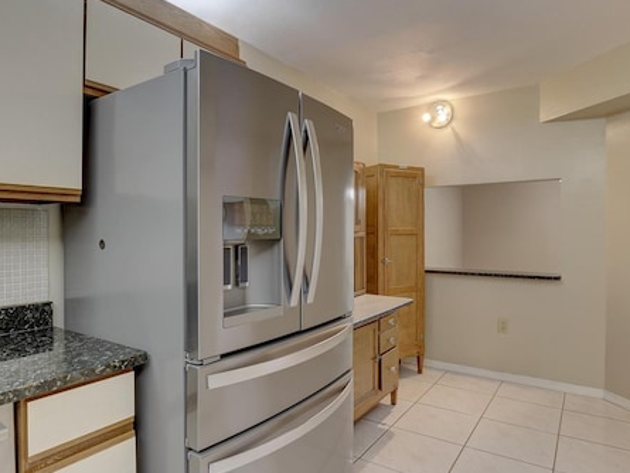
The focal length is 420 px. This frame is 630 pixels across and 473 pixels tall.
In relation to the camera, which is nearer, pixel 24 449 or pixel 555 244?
pixel 24 449

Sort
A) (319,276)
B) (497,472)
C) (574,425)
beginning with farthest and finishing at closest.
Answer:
(574,425) > (497,472) > (319,276)

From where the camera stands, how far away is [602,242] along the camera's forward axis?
10.7ft

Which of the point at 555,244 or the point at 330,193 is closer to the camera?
the point at 330,193

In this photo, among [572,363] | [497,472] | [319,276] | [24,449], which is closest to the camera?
[24,449]

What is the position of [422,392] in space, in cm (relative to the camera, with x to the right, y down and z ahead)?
(83, 121, 337)

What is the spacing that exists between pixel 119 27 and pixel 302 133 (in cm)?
81

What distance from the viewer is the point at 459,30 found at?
8.11ft

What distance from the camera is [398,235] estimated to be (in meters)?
3.61

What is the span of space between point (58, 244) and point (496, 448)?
2.55 m

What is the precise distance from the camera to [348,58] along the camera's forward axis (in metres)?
2.86

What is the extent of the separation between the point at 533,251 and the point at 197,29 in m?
3.01

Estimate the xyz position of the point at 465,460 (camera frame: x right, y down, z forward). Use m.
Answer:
(0.82, 1.22, 2.38)

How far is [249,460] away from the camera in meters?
1.35

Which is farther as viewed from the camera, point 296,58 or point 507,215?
point 507,215

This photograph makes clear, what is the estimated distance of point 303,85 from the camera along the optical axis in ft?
10.4

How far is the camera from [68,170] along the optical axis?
141cm

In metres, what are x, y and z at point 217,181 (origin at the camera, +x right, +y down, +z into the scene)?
(-0.29, -0.16, 1.25)

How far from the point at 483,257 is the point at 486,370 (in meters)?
0.97

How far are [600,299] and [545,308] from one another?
37cm

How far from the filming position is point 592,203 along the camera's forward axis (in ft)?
10.8

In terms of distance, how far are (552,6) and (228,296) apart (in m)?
2.23

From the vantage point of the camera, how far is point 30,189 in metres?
1.33
